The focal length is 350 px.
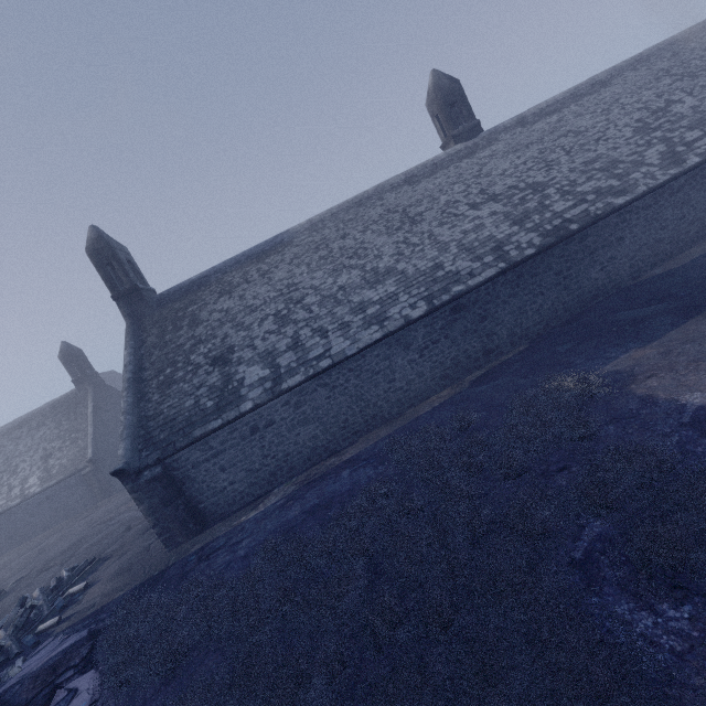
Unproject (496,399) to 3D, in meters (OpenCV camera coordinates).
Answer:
(4.15, 1.35, 10.19)

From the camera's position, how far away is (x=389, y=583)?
5355 millimetres

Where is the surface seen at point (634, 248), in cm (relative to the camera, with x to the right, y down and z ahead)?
(1090, -403, 1365)

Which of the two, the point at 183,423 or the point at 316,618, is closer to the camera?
the point at 316,618

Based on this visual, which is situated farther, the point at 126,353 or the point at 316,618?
the point at 126,353

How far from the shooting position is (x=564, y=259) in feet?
43.5

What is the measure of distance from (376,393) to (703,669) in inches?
390

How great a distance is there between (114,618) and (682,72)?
1257 inches

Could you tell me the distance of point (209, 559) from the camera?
387 inches

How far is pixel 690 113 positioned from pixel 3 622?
109ft

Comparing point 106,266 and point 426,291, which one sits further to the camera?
point 106,266

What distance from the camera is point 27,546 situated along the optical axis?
2456cm

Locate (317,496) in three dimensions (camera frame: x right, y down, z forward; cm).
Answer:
(-103, 412, 1011)

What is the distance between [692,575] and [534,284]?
36.7 ft

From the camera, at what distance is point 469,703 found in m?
3.53

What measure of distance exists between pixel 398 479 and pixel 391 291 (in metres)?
7.23

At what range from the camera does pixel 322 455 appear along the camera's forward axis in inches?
493

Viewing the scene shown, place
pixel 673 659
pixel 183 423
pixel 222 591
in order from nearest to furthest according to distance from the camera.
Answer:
pixel 673 659, pixel 222 591, pixel 183 423

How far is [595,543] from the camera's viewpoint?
4.84 meters

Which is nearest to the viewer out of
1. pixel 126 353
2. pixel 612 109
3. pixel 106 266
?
pixel 126 353

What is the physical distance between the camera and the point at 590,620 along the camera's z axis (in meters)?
3.87

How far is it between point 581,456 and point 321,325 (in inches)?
362

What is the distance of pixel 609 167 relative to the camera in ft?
48.6
